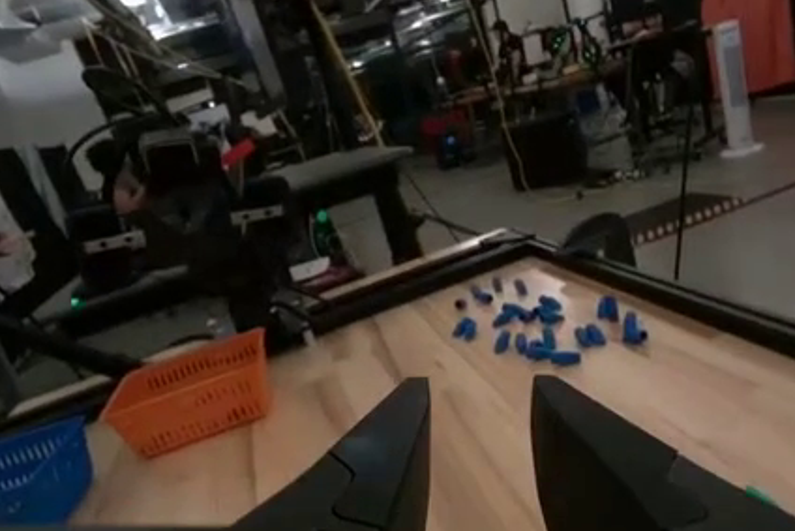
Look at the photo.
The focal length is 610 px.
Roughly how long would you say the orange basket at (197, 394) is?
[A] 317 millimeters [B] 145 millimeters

B

